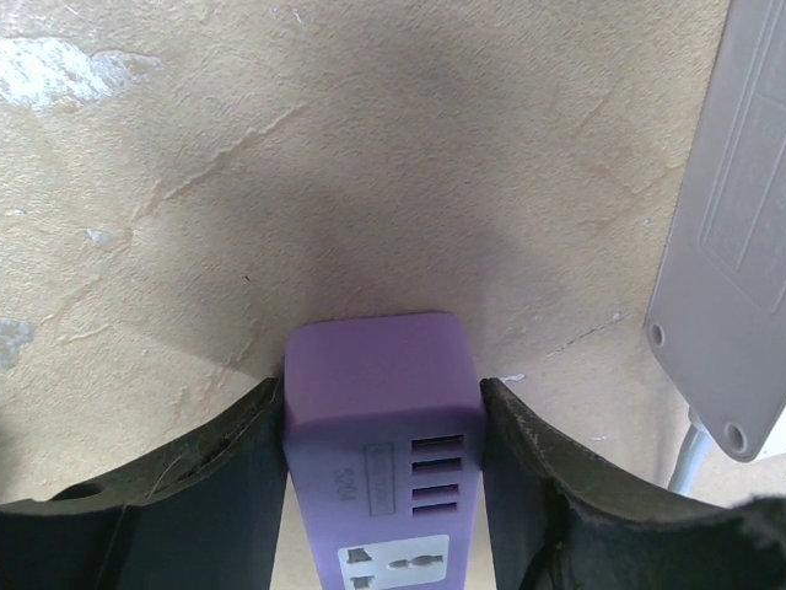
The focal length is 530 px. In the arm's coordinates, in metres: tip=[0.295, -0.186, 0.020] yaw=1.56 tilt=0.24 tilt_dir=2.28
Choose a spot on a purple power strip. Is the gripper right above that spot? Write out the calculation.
Purple power strip: pixel (383, 405)
Spot straight below the gripper: (388, 389)
Error right in the picture ≈ -0.003 m
Error up in the picture ≈ 0.020 m (as if seen from straight overhead; perspective puts the point's pixel below the landing spot)
Picture right, in the arm's axes = (cos(yaw), sin(yaw)) = (cos(1.56), sin(1.56)) = (0.011, 1.000)
Picture up, in the arm's axes = (-sin(yaw), cos(yaw)) = (-1.000, 0.011)
Move = error right × picture right + error up × picture up = -0.003 × (0.011, 1.000) + 0.020 × (-1.000, 0.011) = (-0.020, -0.003) m
New position = tip + move = (0.295, -0.186) + (-0.020, -0.003) = (0.275, -0.189) m
Distance to move = √((-0.020)² + (-0.003)²) = 0.02022 m
Lined up (within 0.02 m)? 0.02022 ≥ 0.02, so no
